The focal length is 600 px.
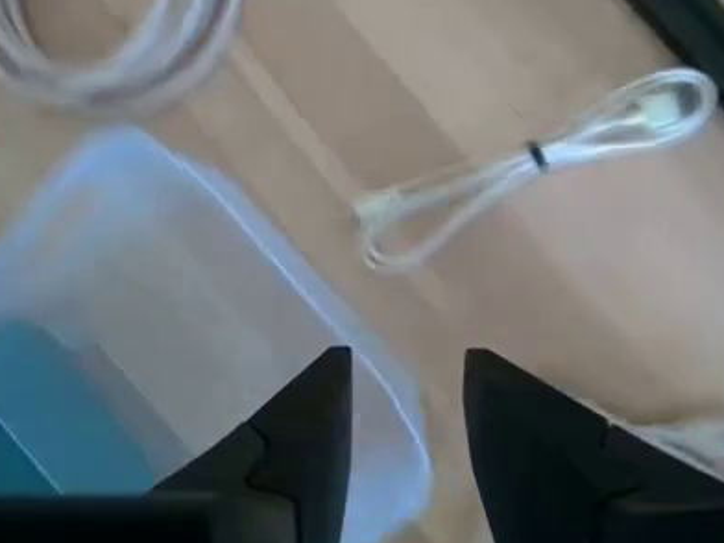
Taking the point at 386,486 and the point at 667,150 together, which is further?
the point at 386,486

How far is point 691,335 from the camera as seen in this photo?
283 millimetres

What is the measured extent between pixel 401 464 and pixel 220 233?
154mm

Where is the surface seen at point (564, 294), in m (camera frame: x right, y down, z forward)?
(0.098, 0.011, 0.291)

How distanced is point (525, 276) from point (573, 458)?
0.235 m

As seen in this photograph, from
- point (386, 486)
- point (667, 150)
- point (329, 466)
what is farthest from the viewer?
point (386, 486)

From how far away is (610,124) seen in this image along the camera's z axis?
11.02 inches

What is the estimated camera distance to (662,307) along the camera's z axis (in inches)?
11.18

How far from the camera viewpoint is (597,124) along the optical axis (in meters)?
0.281

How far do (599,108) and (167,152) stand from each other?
0.220 meters

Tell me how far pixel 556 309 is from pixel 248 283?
0.158 m

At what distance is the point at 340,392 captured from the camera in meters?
0.086

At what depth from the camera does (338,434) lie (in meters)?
0.082

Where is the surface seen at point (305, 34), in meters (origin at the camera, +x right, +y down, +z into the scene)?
(-0.029, -0.120, 0.302)

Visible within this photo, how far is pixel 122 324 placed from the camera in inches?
13.06

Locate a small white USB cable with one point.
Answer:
(542,165)

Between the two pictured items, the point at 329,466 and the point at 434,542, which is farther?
the point at 434,542

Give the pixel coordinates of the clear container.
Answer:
[156,340]

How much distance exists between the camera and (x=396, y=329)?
12.05 inches
